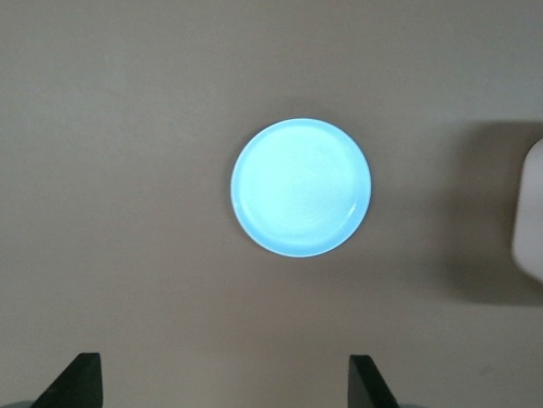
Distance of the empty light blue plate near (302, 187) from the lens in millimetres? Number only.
581
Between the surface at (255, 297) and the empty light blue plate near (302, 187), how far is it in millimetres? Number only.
171
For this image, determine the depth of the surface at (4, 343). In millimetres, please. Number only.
601
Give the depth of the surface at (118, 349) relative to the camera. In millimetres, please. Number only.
606
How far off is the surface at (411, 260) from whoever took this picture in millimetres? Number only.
602
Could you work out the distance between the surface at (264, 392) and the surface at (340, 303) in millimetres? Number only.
178
